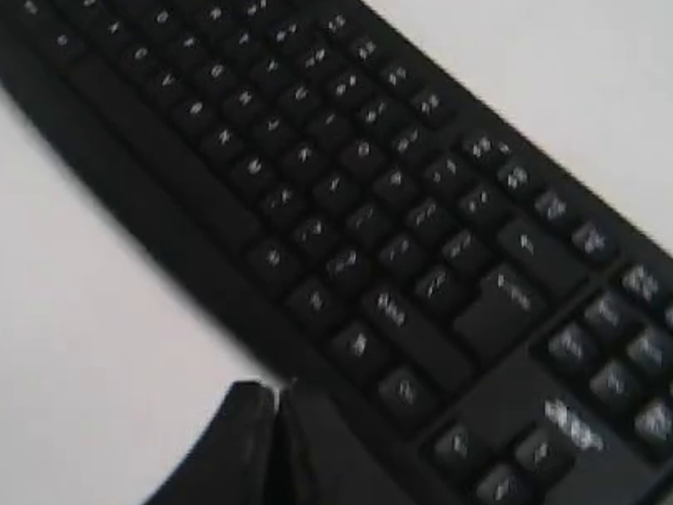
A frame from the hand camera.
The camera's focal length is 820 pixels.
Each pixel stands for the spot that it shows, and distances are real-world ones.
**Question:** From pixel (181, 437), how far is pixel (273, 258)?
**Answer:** Close to 7.6 centimetres.

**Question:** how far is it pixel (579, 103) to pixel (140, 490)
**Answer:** Approximately 25.2 centimetres.

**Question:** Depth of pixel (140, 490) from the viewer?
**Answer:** 29.4 centimetres, roughly.

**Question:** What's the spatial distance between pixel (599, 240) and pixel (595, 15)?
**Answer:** About 13.4 centimetres apart.

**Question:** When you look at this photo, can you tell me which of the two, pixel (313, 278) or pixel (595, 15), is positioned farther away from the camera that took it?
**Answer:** Pixel (595, 15) is farther.

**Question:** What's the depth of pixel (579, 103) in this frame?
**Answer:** It's roughly 38.1 centimetres from the lens.

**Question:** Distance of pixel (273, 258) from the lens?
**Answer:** Maybe 31.6 centimetres.

